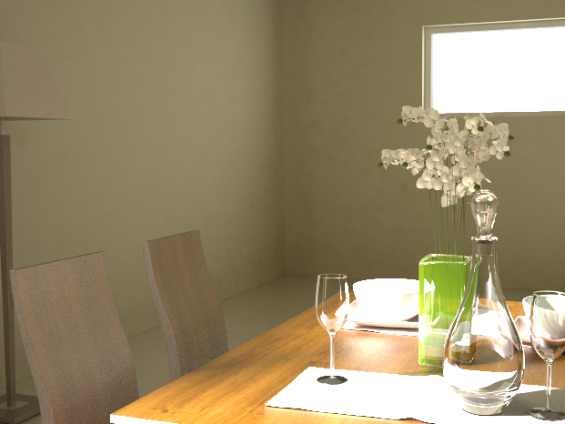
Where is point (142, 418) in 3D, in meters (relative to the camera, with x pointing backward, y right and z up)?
(-1.55, -0.27, -0.39)

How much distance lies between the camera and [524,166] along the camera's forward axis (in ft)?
23.1

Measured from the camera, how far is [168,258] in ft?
8.43

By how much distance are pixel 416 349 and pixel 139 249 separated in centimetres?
381

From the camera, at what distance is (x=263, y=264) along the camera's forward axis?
7525 mm

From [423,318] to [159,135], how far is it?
165 inches

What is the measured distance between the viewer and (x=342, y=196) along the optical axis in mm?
7735

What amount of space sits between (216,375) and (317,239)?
6.06m

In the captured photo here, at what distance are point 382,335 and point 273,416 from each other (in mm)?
706

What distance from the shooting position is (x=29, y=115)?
12.2 feet

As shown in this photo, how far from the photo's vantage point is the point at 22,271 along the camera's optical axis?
1951 millimetres

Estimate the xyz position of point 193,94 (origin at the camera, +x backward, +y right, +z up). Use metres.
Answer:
(-6.23, -0.69, 0.91)

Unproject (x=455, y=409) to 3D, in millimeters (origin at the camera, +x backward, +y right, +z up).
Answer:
(-1557, 335, -383)

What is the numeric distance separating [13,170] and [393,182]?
398 cm

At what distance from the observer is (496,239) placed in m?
1.52

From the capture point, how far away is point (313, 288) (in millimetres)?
7317

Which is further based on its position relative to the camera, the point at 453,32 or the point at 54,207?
the point at 453,32

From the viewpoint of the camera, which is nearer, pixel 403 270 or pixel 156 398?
pixel 156 398

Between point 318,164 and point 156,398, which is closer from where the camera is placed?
point 156,398

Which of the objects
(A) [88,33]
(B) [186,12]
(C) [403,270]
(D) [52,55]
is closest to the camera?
(D) [52,55]

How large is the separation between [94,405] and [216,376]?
0.42m

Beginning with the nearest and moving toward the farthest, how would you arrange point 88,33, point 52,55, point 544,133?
point 52,55
point 88,33
point 544,133

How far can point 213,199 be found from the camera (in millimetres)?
6577
